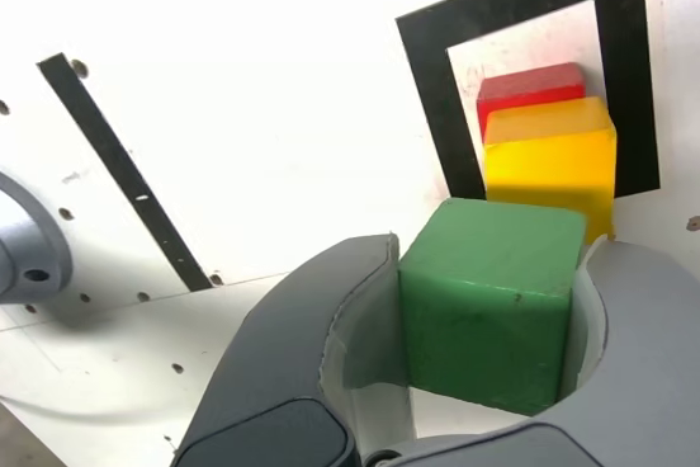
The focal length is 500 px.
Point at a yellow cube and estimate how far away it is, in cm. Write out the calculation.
Position in the image: (550, 152)
Edges: (485, 170), (614, 170)
Size in pixels = 614 - 485 = 129 px
True size ≈ 4.0 cm
Distance = focal length * true size / size in pixels = 500 * 4.0 / 129 = 15.5 cm
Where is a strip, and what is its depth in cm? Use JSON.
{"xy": [55, 69], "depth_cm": 25.8}
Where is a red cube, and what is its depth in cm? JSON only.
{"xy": [553, 83], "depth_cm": 18.8}
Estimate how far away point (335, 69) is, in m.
0.231
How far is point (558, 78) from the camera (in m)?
0.192
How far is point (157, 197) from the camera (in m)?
0.292
